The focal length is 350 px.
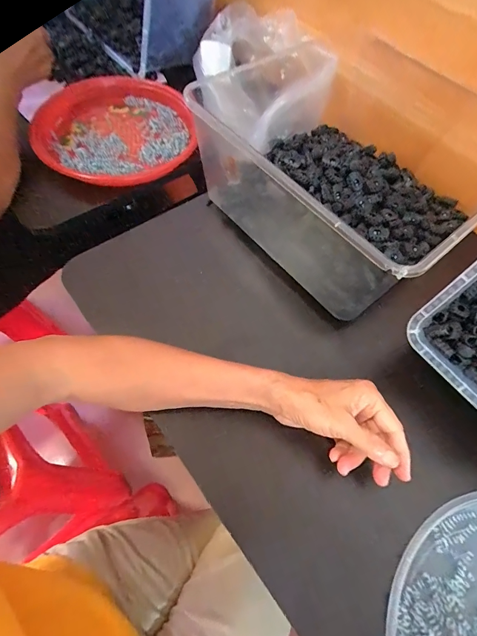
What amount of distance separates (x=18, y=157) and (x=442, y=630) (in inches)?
27.38

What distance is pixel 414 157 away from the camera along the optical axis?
589mm

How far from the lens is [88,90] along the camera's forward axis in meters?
0.61

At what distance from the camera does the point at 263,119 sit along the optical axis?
0.48m

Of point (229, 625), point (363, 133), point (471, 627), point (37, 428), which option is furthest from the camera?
point (37, 428)

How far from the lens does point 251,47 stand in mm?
627

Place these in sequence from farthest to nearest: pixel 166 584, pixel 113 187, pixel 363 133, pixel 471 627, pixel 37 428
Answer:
pixel 37 428 > pixel 363 133 > pixel 113 187 > pixel 166 584 > pixel 471 627

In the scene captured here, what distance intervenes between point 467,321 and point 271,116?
362 millimetres

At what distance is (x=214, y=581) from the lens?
0.40 m

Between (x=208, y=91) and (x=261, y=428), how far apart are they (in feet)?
1.42

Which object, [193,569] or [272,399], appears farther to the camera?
[193,569]

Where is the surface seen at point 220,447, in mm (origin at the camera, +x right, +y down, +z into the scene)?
(-20, 138, 376)

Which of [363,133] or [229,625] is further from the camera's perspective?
[363,133]

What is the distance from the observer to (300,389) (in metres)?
0.31

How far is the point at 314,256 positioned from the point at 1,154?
1.489ft

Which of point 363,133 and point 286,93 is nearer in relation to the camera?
point 286,93

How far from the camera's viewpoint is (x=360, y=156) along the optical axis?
1.665 ft

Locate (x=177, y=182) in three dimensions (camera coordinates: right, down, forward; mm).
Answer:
(-93, -207, 524)

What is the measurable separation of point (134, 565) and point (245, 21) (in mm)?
831

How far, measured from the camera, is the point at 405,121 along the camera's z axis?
0.57 m

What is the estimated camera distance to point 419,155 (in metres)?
0.59

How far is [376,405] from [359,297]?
12.3cm

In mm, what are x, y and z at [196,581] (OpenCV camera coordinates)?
(-50, 311, 416)
